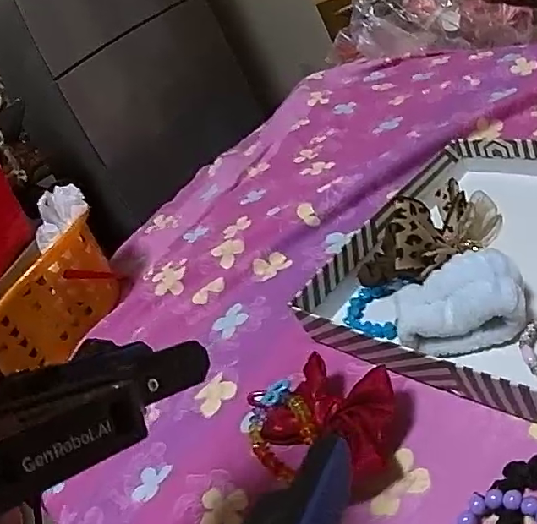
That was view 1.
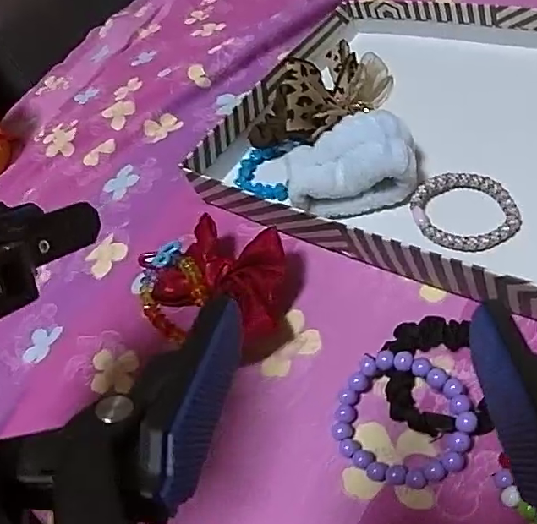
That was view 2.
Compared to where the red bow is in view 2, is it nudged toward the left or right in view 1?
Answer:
Right
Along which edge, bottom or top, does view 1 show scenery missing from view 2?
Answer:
Top
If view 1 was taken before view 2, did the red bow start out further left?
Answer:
No
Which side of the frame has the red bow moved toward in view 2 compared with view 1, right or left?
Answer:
Left
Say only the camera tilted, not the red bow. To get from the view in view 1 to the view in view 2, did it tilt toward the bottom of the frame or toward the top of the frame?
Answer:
Toward the bottom of the frame
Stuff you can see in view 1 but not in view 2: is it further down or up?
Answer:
Up
